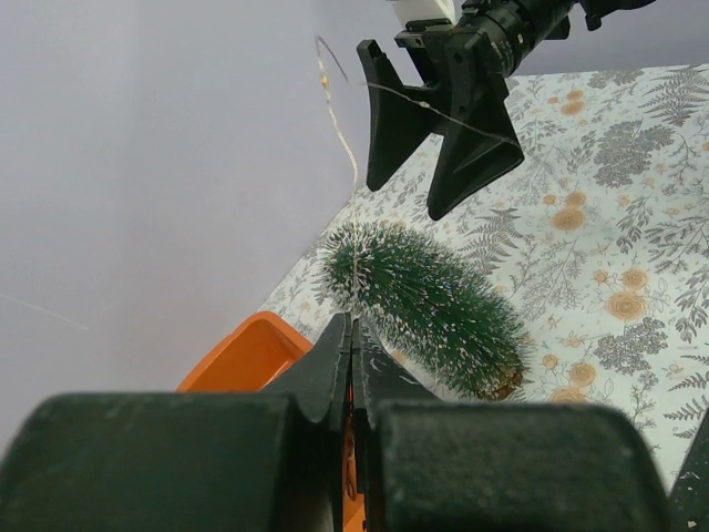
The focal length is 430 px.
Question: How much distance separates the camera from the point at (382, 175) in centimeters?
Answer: Roughly 39.0 cm.

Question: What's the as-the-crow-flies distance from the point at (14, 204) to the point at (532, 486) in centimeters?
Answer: Roughly 73.0 cm.

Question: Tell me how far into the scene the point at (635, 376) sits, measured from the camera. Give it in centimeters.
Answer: Roughly 47.8 cm.

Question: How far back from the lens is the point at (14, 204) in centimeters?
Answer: Roughly 57.7 cm.

